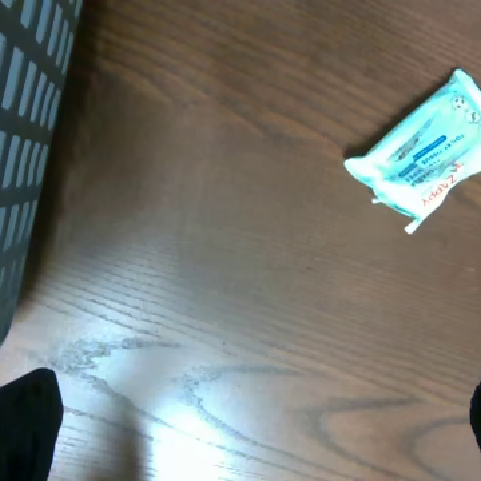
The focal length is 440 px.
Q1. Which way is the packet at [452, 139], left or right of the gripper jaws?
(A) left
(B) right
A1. B

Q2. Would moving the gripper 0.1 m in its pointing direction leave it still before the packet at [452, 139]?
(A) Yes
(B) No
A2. A

